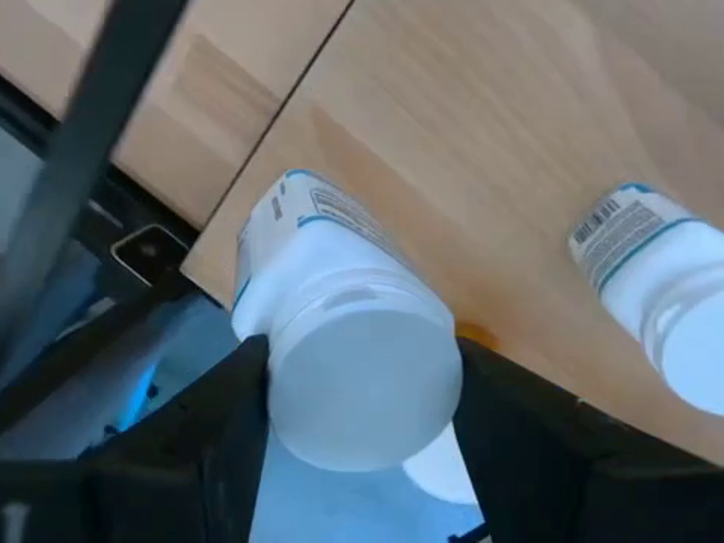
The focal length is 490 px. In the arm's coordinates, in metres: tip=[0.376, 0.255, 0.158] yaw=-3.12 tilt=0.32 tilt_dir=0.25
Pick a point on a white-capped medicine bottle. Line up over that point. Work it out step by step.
White-capped medicine bottle: at (358, 362)
Where the gripper would land: (369, 353)
Error right in the image: about 0.002 m
Error up in the image: about 0.011 m
Image right, in the arm's axes = (cos(yaw), sin(yaw)) = (cos(-3.12), sin(-3.12)) = (-1.000, -0.022)
Image up, in the arm's axes = (-sin(yaw), cos(yaw)) = (0.022, -1.000)
Move = error right * image right + error up * image up = 0.002 * (-1.000, -0.022) + 0.011 * (0.022, -1.000) = (-0.002, -0.011) m
Goal = tip + move = (0.376, 0.255) + (-0.002, -0.011) = (0.374, 0.244) m
Length of the move = sqrt((-0.002)^2 + (-0.011)^2) = 0.011 m
Lined up before the move (within 0.02 m)? 0.011 < 0.02, so yes
